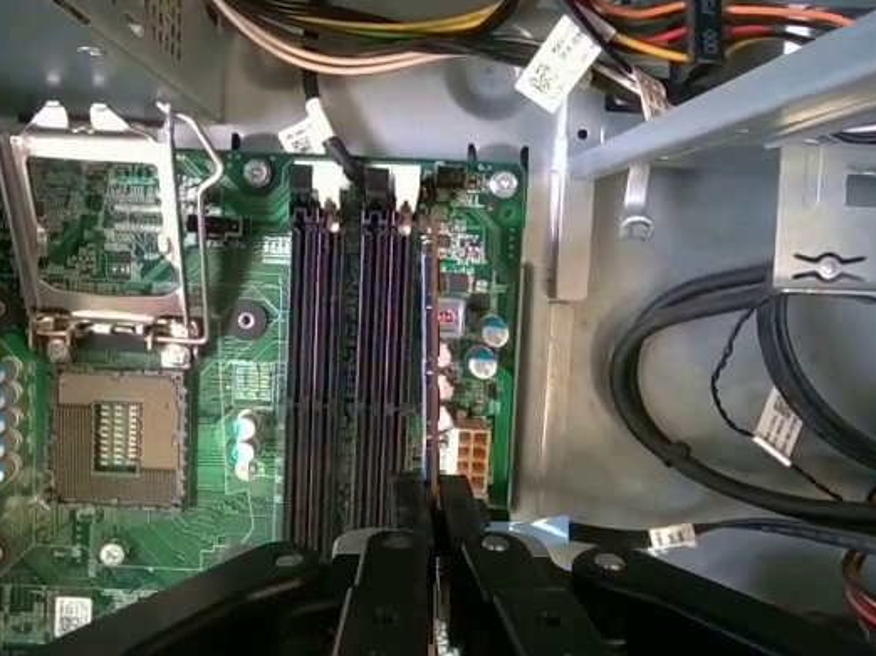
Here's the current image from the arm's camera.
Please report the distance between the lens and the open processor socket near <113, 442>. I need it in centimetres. Approximately 19.8 centimetres.
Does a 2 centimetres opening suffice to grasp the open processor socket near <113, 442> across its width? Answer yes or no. No.
